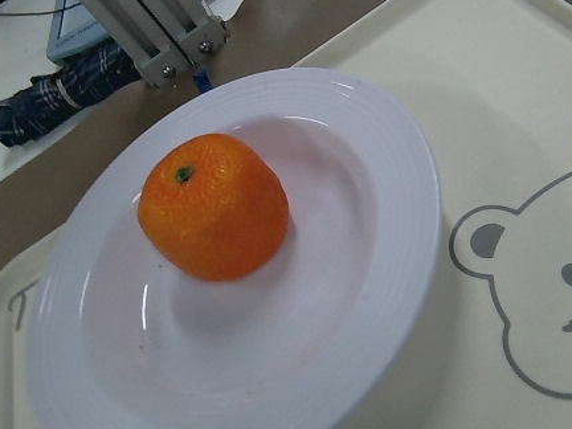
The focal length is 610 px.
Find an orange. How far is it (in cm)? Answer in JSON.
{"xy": [212, 205], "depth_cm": 28.5}
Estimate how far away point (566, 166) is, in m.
0.269
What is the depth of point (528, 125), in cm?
29.1
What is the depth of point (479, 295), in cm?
25.2
